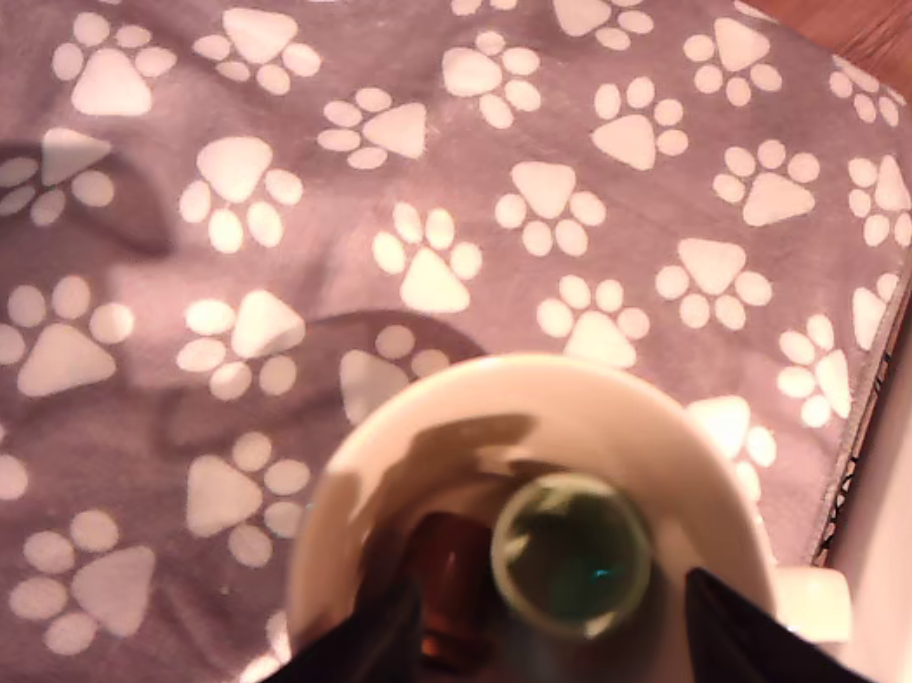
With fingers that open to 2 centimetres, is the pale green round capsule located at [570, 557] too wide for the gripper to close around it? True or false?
true
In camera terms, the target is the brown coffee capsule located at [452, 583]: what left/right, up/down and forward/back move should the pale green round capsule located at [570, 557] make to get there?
2.7 centimetres left / 0.3 centimetres down / 1.6 centimetres back
